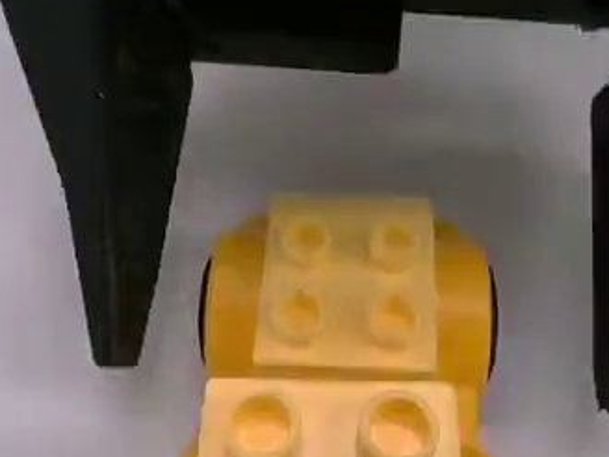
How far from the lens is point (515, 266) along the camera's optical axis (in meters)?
0.18

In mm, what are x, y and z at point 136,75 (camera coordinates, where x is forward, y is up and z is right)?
(137, 28, -31)

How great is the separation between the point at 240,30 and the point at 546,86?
0.10 metres

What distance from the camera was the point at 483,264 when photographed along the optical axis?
0.14 meters

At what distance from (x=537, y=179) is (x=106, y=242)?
0.12 m

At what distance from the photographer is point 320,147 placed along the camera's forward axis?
0.21m

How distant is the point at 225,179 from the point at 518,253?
0.08m

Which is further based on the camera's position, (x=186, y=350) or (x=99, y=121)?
(x=186, y=350)

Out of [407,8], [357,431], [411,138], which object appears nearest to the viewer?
[357,431]

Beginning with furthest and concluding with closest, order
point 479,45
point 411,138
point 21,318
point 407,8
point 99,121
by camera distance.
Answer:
1. point 479,45
2. point 411,138
3. point 21,318
4. point 407,8
5. point 99,121

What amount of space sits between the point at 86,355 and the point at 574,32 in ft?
0.58

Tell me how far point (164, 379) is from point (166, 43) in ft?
0.24

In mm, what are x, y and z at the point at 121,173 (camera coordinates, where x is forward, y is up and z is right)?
(132, 10, -33)

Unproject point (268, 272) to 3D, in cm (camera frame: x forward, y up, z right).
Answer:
(13.5, -0.8, -0.7)

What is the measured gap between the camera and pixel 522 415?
0.513 feet

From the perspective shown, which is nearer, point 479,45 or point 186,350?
point 186,350

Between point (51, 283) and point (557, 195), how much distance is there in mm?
133

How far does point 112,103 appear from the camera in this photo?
0.13 m

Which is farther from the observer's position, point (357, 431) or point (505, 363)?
point (505, 363)

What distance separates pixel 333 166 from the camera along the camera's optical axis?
0.20m

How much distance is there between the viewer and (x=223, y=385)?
0.295 feet

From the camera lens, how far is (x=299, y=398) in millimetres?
88

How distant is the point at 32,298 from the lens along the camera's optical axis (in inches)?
7.05
